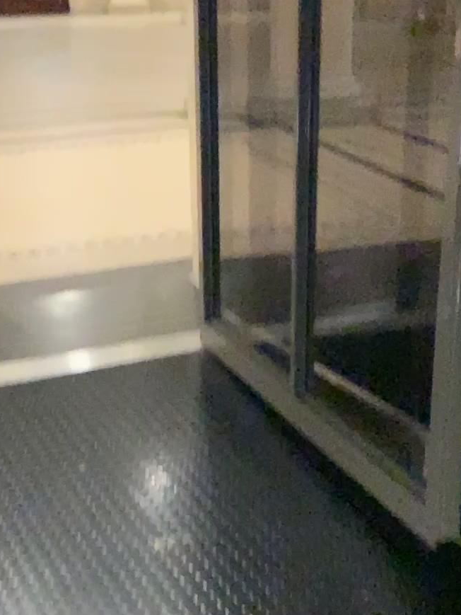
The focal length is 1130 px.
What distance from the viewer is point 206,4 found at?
312cm

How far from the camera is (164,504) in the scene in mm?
2502

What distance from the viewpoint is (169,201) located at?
4.70 metres

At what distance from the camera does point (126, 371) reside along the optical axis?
10.8 feet

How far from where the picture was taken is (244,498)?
2.52 m

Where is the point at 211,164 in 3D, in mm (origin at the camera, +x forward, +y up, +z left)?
(3225, 402, 53)

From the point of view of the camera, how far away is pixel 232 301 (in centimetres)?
320

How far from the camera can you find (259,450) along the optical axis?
2.74 metres

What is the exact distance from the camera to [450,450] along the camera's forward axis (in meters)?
2.07

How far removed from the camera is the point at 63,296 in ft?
12.4
